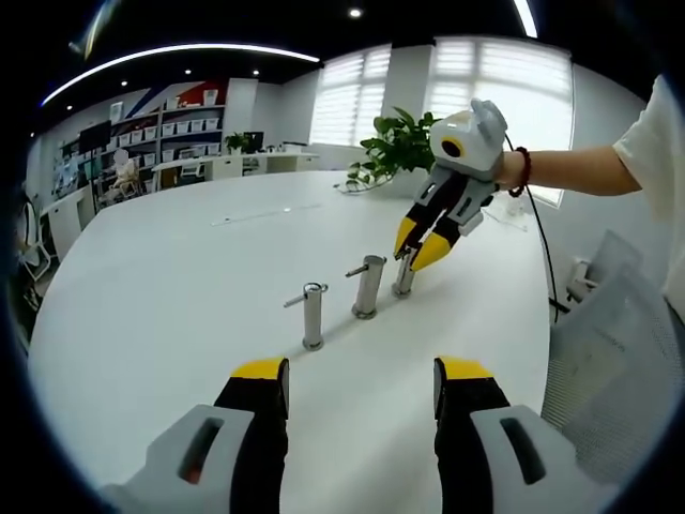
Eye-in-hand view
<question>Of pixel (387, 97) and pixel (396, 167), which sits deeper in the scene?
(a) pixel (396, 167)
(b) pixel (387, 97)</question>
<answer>(b)</answer>
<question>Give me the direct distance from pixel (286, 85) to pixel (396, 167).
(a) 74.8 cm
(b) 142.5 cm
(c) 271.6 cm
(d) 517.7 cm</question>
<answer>(d)</answer>
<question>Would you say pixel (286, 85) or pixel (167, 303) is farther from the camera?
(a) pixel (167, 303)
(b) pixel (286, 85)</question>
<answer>(b)</answer>
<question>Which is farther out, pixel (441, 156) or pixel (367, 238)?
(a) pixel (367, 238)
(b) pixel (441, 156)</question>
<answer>(a)</answer>
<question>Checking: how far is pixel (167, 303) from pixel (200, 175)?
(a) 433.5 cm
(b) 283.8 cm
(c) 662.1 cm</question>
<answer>(a)</answer>
